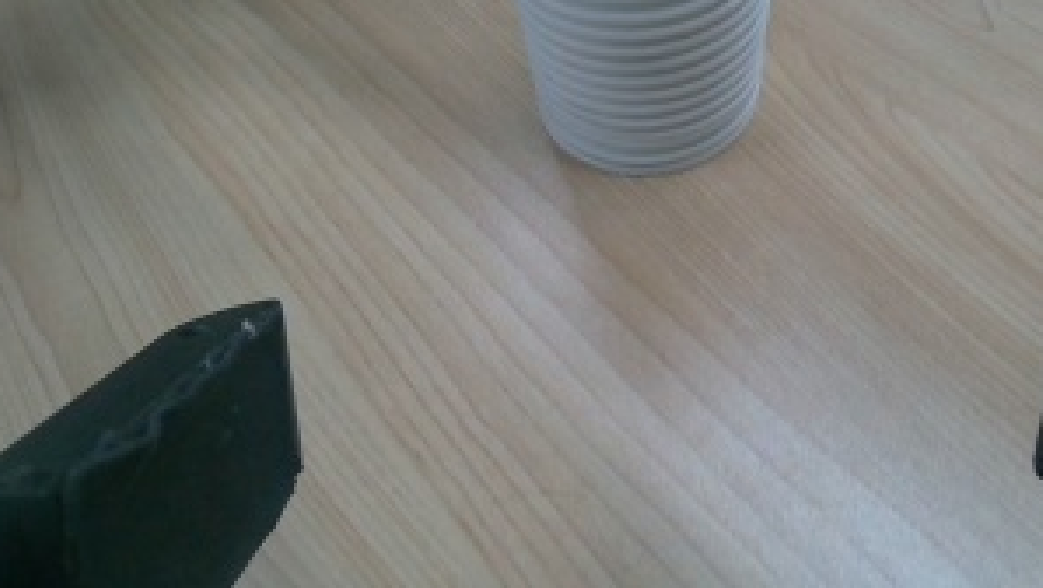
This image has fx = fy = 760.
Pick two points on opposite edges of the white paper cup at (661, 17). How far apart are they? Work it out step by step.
Physical size ≈ 6.5 cm
Endpoints: (523, 17), (768, 17)
Size in the image = 768 - 523 = 245 px
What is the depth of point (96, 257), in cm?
24.2
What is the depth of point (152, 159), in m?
0.262
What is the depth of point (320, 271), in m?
0.229
